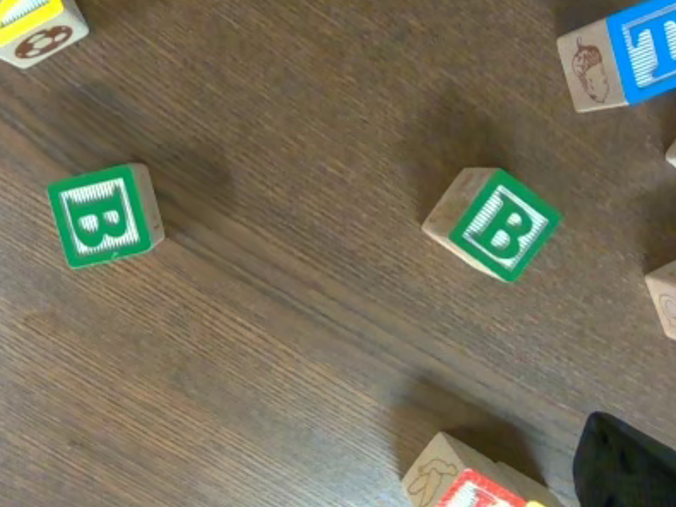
So how far away from us is point 12,250 in this picture? A rough figure will do.
0.20 m

Need the camera-distance difference: point 454,189 minus point 100,196. A rough figure will do.
0.04 m

Depth of point 59,257 from the viewer? A rough figure will do.
0.21 m

What's the distance from my viewpoint to point 471,458? A rough figure will do.
0.23 m

how far apart point 55,293 and point 454,189
A rough figure will do.
0.16 m

